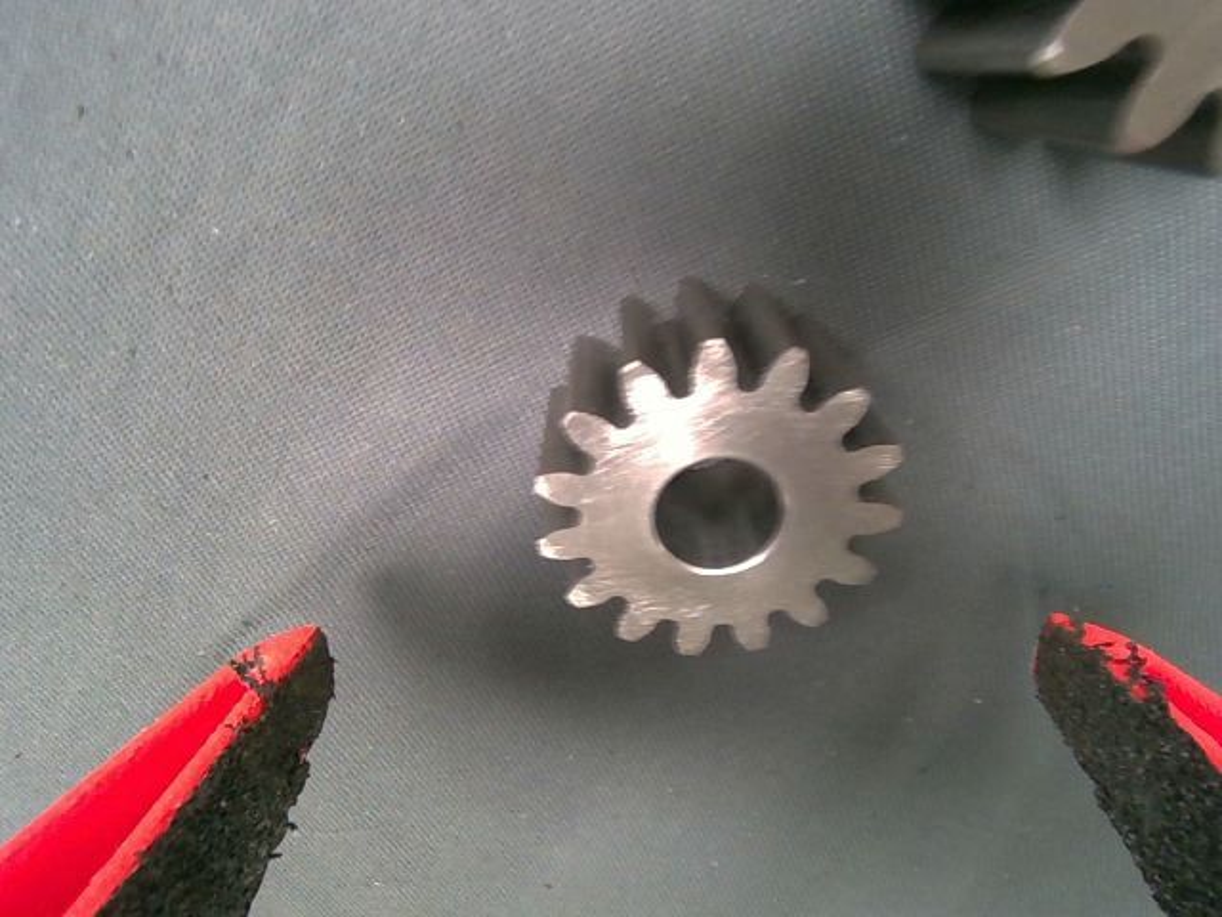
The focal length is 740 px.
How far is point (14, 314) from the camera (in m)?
0.10
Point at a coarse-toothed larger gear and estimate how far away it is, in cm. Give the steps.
Pixel: (707, 444)
Edge pixels: (578, 606), (808, 376)
Apparent size = sqrt((808 - 578)^2 + (606 - 376)^2) = 325 px
Actual size: about 3.8 cm
Depth = focal length * actual size / apparent size = 740 * 3.8 / 325 = 8.7 cm
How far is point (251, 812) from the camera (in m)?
0.08
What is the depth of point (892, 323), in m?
0.10
